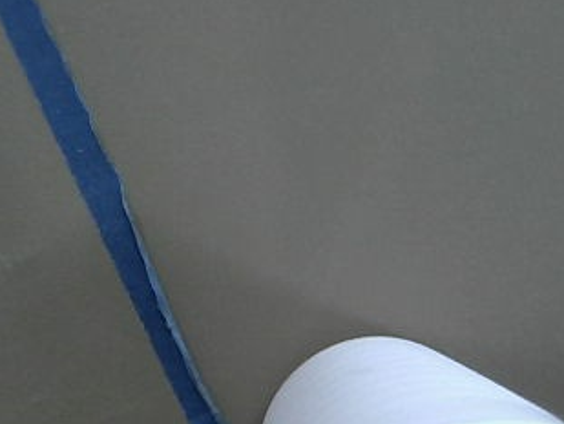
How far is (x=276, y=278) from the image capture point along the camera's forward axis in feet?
0.69

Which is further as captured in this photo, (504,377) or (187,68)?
(504,377)

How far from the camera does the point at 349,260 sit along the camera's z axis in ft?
0.69

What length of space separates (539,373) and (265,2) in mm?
117

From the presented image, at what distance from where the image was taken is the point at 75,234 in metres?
0.20

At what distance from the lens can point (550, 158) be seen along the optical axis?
0.701ft

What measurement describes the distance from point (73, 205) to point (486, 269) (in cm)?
10.3

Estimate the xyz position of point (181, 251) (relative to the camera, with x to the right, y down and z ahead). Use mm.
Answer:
(-24, 9, 207)

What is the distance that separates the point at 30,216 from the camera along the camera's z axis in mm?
201

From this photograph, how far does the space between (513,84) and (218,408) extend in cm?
10.8

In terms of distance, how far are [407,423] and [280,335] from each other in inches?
2.68

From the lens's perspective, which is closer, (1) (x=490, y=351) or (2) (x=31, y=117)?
(2) (x=31, y=117)

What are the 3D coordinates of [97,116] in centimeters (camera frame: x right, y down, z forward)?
(-4.4, -2.3, 20.0)

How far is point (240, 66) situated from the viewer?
7.94 inches

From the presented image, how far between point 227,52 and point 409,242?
0.07m

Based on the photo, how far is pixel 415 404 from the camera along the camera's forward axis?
157 mm

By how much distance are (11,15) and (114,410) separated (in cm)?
9.8

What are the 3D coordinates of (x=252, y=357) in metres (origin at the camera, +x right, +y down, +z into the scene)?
(-0.007, 0.036, 0.212)

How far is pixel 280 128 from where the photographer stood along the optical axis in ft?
0.67

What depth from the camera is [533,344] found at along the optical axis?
22.0 centimetres
